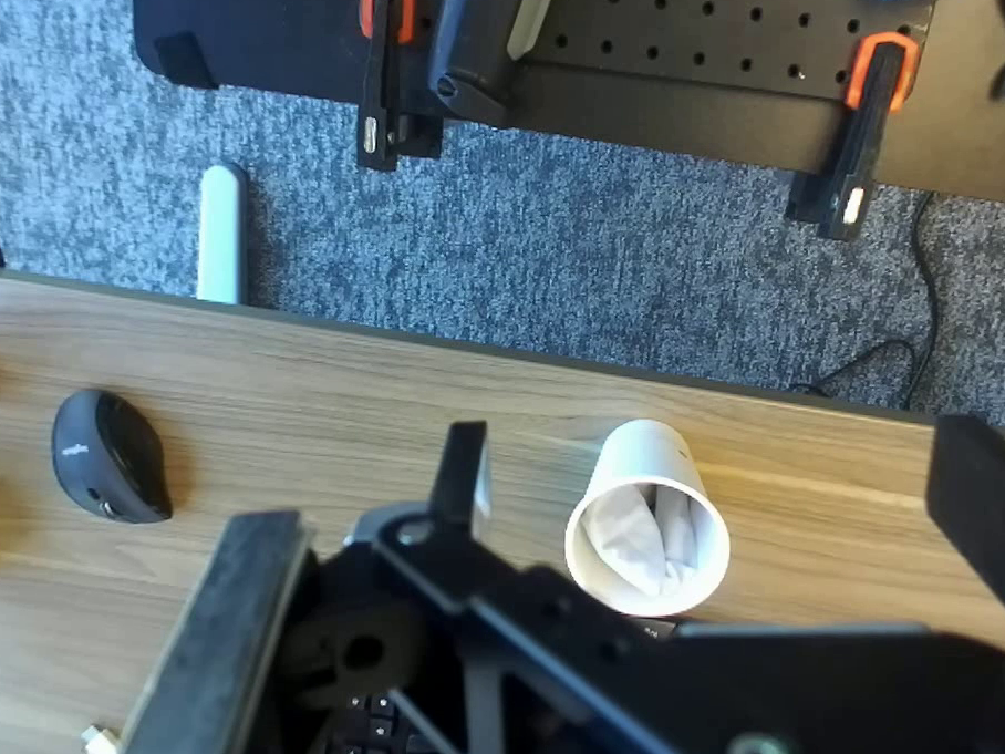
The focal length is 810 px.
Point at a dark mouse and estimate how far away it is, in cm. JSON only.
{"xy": [107, 451], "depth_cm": 54.5}
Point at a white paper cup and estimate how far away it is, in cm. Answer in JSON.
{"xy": [643, 456], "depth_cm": 46.8}
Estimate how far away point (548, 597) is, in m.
0.093
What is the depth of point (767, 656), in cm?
9.3
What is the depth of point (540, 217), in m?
1.230
